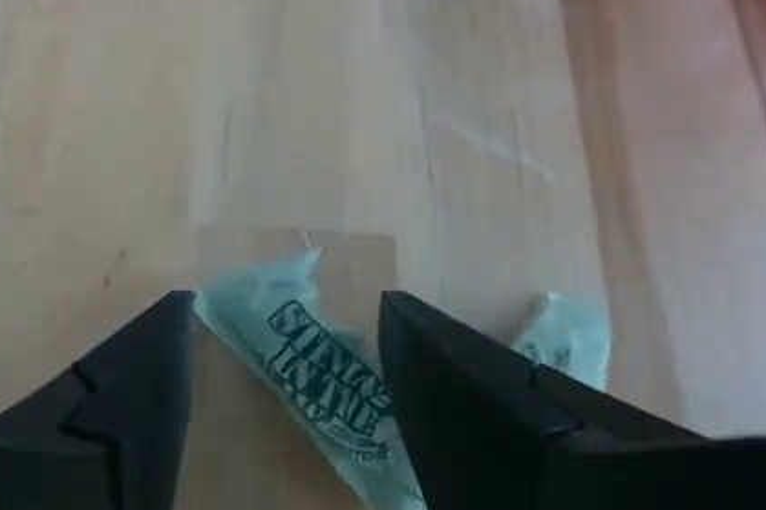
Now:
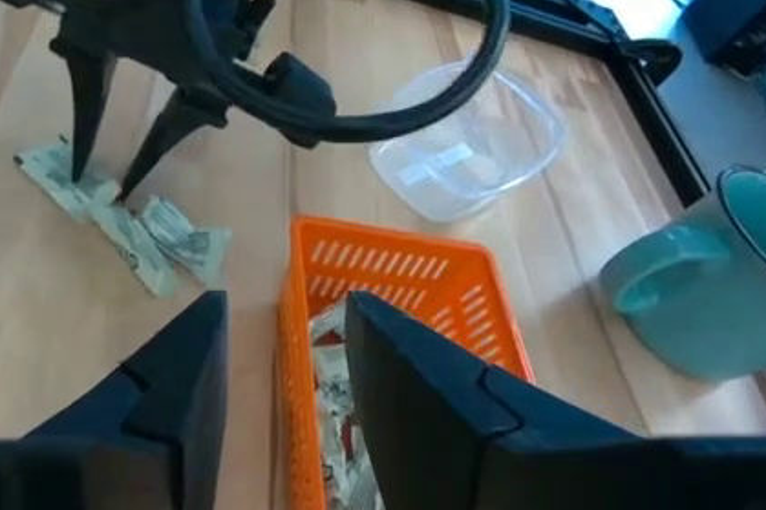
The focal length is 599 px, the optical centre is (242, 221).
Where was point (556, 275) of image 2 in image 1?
out of view
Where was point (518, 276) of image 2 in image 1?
out of view
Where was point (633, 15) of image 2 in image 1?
out of view
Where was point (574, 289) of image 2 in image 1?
out of view
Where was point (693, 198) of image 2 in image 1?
out of view
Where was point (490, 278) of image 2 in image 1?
out of view
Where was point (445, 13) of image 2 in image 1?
out of view
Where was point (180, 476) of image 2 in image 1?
on the gripper
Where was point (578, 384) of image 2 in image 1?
out of view
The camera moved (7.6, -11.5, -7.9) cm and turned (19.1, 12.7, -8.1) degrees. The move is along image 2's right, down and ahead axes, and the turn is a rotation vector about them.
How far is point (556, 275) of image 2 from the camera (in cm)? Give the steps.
In image 1: out of view, so can't triangulate
Depth ~ 39.9 cm
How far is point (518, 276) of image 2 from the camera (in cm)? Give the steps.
In image 1: out of view, so can't triangulate
Depth ~ 38.8 cm
